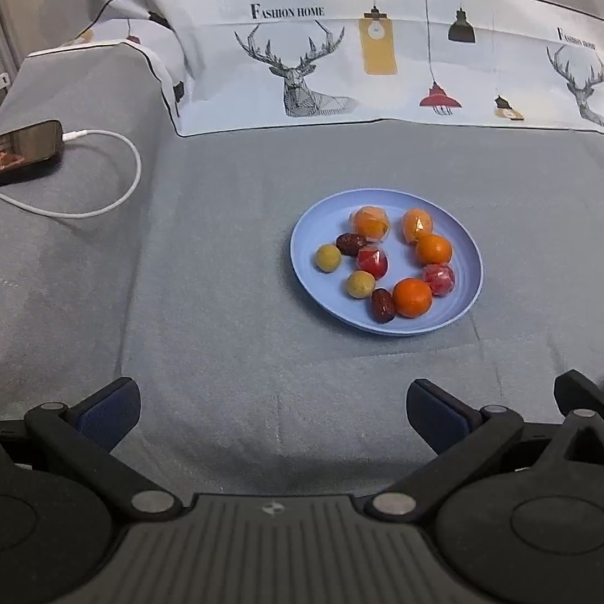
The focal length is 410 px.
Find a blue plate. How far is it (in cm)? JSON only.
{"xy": [326, 219], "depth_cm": 44.7}
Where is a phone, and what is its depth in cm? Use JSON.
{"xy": [28, 152], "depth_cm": 28.9}
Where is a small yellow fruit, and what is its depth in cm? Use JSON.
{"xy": [329, 254], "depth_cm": 40.1}
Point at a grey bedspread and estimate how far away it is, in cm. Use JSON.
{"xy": [1, 309], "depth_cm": 22.4}
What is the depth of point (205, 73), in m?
0.618
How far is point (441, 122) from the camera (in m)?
0.600
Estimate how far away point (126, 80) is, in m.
0.432
